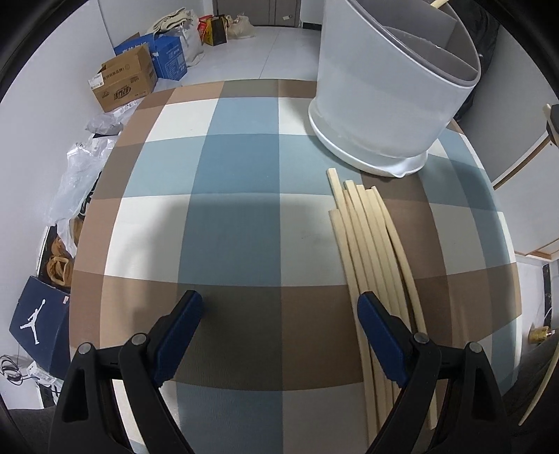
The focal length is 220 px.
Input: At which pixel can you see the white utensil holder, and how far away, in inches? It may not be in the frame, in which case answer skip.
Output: <388, 94>, 3.4 inches
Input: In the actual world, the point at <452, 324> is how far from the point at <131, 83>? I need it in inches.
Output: 44.0
